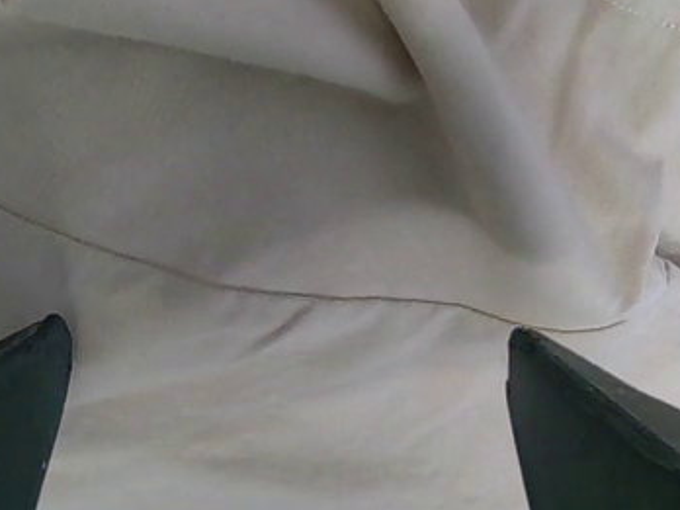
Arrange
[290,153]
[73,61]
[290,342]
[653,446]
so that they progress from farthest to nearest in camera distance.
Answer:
[290,342]
[290,153]
[73,61]
[653,446]

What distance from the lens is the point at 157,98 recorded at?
0.147 m

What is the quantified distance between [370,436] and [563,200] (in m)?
0.091

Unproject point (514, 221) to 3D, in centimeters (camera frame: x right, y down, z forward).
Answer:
(3.8, -0.7, 16.8)

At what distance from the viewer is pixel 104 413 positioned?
175mm

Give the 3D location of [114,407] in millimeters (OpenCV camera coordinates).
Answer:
(-52, 35, 176)

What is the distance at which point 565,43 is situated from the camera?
6.89 inches

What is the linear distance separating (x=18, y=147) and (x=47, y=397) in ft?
0.154

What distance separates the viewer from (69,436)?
175 mm

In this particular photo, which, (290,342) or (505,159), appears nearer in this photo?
(505,159)

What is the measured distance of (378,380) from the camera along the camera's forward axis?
20.8cm

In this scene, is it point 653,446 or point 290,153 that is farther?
point 290,153

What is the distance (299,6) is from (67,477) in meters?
0.126

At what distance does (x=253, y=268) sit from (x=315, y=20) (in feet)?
0.215

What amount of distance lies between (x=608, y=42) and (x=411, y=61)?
0.215 feet

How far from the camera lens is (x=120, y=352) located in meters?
0.165

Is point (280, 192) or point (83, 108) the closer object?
point (83, 108)

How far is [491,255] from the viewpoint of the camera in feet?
0.608

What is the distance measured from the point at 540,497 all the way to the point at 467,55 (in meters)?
0.077

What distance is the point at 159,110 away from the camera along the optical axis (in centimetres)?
14.8

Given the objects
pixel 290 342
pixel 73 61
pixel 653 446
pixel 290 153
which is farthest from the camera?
pixel 290 342

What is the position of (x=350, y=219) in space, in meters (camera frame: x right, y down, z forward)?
(0.002, -0.008, 0.177)

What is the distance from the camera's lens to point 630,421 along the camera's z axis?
0.319 ft
